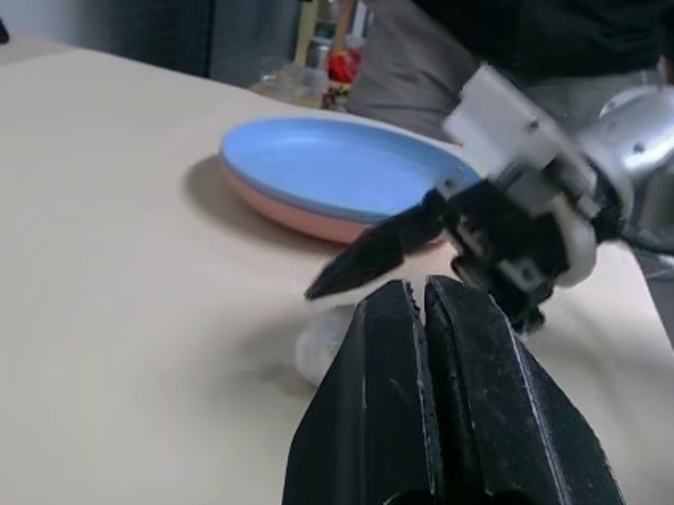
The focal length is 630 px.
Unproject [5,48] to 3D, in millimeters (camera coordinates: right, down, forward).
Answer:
(-370, -229, 706)

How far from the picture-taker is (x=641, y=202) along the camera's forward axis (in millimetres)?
285

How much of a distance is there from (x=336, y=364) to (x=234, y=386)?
8.00 inches

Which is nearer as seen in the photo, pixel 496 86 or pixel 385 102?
pixel 496 86

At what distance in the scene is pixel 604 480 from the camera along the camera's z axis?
0.200 feet

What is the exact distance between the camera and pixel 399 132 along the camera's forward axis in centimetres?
58.9

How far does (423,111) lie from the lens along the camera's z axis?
0.849 metres

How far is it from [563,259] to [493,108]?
0.240ft

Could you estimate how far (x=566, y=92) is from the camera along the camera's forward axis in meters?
0.814

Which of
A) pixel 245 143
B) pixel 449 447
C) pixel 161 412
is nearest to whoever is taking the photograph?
pixel 449 447

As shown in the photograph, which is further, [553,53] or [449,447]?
[553,53]

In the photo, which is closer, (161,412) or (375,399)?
(375,399)

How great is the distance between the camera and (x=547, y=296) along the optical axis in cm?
29.3

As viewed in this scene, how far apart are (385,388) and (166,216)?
34.5cm

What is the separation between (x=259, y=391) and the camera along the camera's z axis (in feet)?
0.882

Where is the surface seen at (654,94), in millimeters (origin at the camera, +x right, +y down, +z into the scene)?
(156, -78, 298)

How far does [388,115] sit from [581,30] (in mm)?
269

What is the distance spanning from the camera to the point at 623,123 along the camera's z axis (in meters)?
0.292

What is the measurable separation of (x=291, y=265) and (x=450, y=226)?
11.1 cm

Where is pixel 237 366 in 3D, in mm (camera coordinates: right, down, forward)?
(-44, 51, 281)

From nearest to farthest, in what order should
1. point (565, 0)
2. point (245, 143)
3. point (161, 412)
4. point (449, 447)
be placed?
point (449, 447)
point (161, 412)
point (245, 143)
point (565, 0)

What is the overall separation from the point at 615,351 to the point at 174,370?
0.770 feet

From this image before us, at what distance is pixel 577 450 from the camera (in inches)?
2.47
